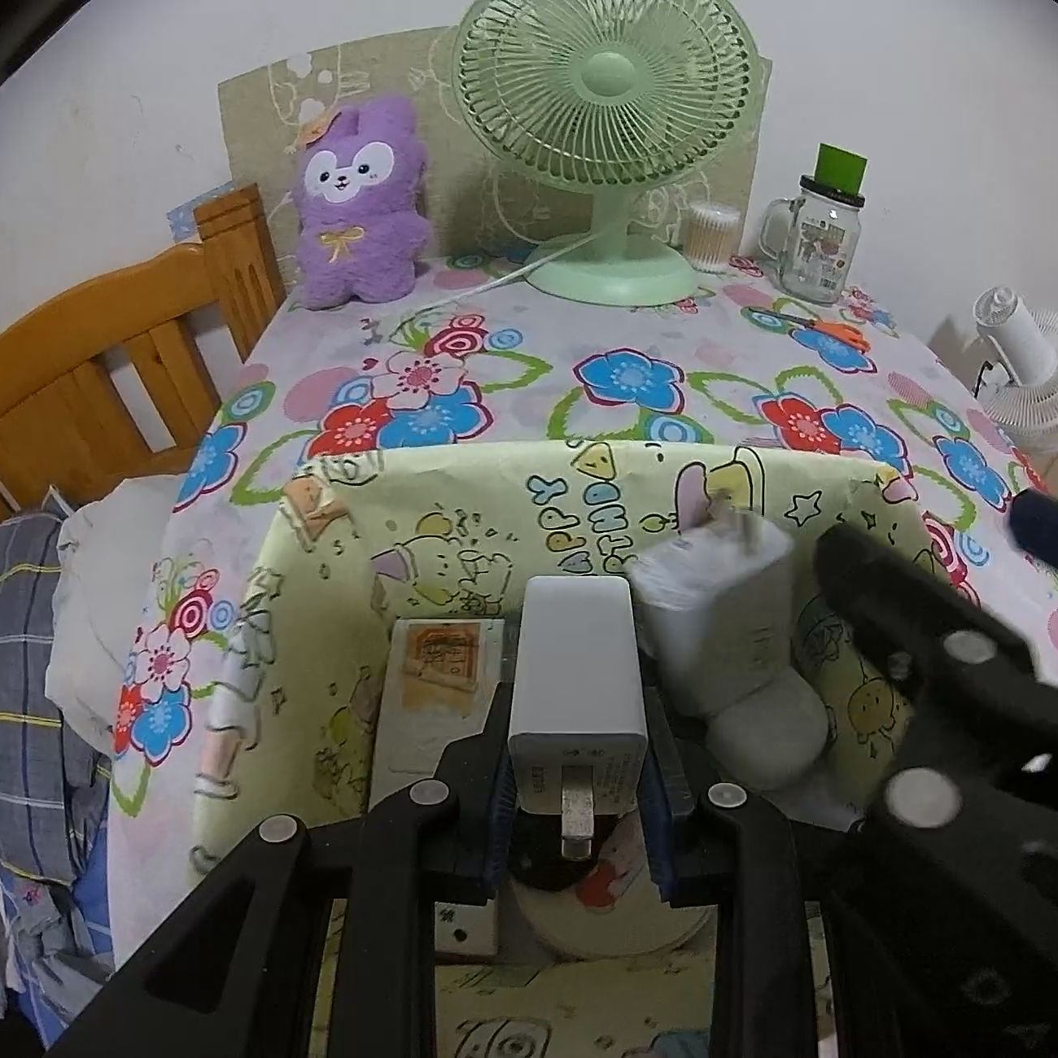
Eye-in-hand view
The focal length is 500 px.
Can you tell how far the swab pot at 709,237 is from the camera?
The swab pot at 709,237 appears at a camera distance of 0.440 meters.
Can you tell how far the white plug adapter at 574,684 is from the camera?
The white plug adapter at 574,684 appears at a camera distance of 0.098 meters.
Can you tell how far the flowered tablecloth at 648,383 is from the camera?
The flowered tablecloth at 648,383 appears at a camera distance of 0.326 meters.
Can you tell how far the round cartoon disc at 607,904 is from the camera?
The round cartoon disc at 607,904 appears at a camera distance of 0.134 meters.
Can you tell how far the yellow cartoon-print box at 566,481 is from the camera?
The yellow cartoon-print box at 566,481 appears at a camera distance of 0.143 meters.
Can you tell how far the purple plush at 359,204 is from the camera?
The purple plush at 359,204 appears at a camera distance of 0.329 meters.
